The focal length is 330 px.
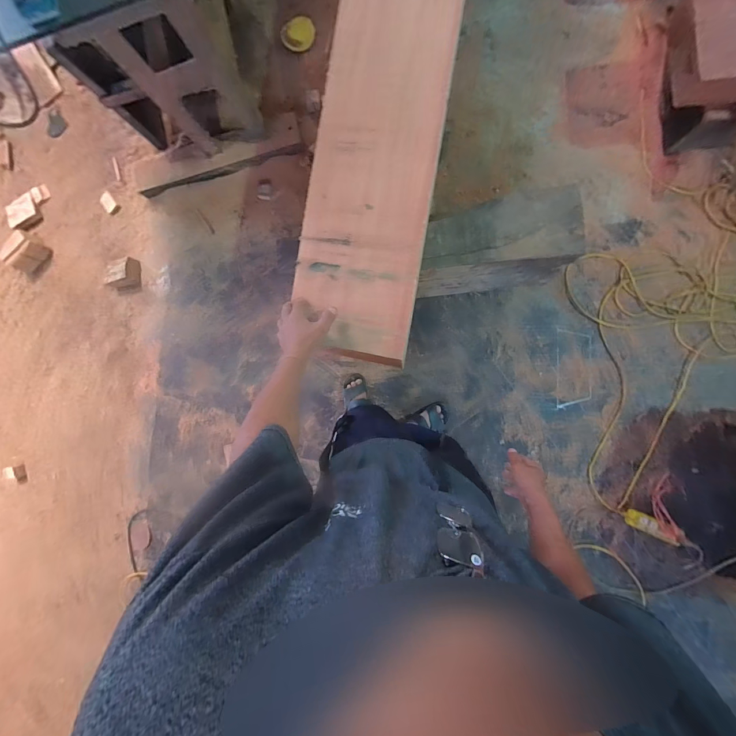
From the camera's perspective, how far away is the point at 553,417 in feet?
4.148

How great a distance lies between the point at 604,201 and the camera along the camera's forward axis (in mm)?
1272

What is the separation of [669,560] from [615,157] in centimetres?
151.7

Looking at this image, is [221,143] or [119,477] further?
[119,477]

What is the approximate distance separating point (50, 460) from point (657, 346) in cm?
273.2

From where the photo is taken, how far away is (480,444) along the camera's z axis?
1.291 meters

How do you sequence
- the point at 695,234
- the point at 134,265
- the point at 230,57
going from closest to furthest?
the point at 230,57, the point at 695,234, the point at 134,265

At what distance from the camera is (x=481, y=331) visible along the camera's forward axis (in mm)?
1316

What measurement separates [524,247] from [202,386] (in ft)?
4.497

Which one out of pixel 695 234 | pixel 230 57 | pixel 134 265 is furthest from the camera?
pixel 134 265

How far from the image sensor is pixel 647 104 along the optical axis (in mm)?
1205

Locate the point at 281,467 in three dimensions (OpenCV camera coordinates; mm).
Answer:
(-92, 106, 346)

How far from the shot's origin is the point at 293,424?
1.544 feet

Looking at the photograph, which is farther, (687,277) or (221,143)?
(221,143)

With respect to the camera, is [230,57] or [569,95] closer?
[230,57]

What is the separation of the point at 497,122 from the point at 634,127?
0.505 m

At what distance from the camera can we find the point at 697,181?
1.193 metres

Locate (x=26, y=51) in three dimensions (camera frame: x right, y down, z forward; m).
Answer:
(-1.504, -1.393, 1.433)

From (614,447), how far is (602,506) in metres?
0.225

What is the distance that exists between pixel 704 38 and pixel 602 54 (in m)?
0.429

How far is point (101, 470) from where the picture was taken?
1545 millimetres

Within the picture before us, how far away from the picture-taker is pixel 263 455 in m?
0.331

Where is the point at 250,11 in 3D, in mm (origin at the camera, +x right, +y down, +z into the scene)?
(-513, -1559, 1423)
